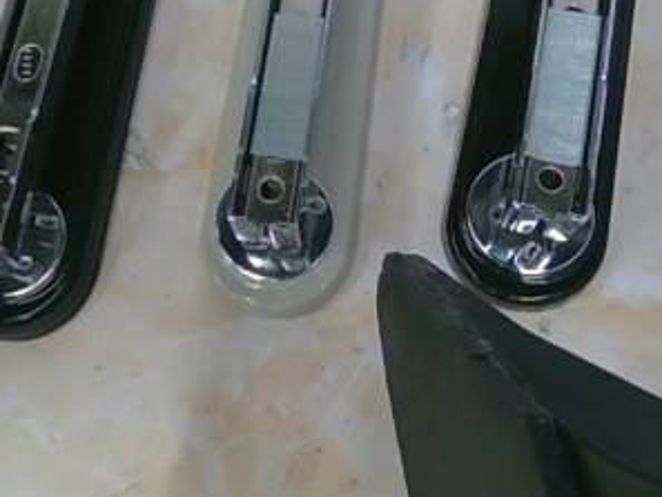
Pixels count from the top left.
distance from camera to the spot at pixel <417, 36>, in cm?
Estimated at 25.0cm.

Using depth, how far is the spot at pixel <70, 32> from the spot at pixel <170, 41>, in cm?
About 3.3cm, straight-line.

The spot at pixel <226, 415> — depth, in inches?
Estimated at 9.2in.

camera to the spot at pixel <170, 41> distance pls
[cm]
It's about 25.3cm away.

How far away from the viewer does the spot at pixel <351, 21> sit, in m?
That's 0.240m.

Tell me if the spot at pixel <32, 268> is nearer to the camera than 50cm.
Yes.

